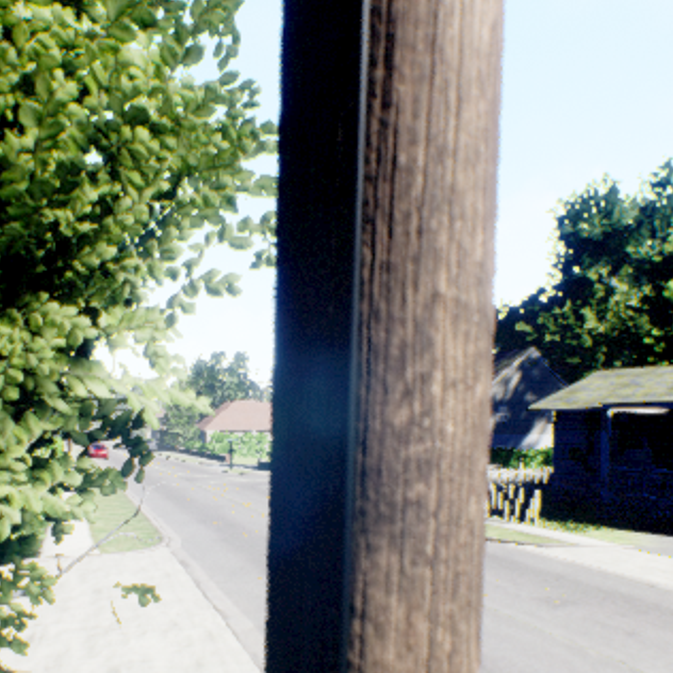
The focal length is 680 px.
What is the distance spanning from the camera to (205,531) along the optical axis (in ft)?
63.0

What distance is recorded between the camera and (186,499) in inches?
1116

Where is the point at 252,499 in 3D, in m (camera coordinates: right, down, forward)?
(-3.78, 7.30, 29.41)

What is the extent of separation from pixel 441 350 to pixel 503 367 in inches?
2572

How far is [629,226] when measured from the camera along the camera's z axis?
2833 inches

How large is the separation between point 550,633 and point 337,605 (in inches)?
434

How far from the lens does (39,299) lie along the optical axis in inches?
77.4

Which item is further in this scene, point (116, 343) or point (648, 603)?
point (648, 603)

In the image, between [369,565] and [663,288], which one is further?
[663,288]

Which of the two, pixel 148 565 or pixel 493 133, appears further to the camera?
pixel 148 565

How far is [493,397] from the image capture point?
207 feet

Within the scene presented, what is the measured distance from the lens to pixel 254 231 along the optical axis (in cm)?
197

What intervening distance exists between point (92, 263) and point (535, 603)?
39.5 feet

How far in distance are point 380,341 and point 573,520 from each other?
27.2 m

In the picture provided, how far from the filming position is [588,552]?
17967 millimetres

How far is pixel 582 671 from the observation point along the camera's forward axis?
845 centimetres

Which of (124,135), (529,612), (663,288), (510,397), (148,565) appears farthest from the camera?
(510,397)

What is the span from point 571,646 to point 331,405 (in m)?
10.5

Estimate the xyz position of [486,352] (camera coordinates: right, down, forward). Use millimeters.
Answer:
(135, 20, 664)

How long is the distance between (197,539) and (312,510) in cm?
1809

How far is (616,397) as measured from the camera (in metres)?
32.2

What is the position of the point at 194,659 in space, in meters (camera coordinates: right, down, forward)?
(-1.76, 4.03, 7.82)

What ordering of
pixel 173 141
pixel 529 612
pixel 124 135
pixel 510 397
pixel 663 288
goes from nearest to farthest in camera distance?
1. pixel 124 135
2. pixel 173 141
3. pixel 529 612
4. pixel 663 288
5. pixel 510 397
